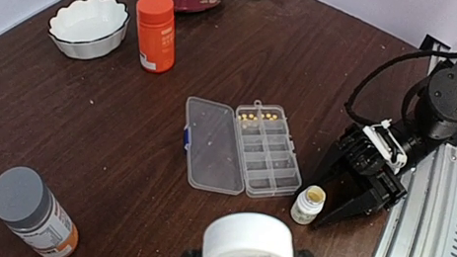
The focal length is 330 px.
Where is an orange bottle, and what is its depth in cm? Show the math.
Position in the image: (154, 9)
Edges: (137, 34), (174, 34)
Apparent size = 174 − 137 = 37 px
Physical size ≈ 5.2 cm
Depth = focal length × physical size / apparent size = 330 × 5.2 / 37 = 46.4 cm
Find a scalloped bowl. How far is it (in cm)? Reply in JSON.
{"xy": [87, 29], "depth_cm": 53.0}
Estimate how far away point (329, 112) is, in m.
0.48
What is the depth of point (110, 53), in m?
0.51
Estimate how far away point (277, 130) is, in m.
0.43
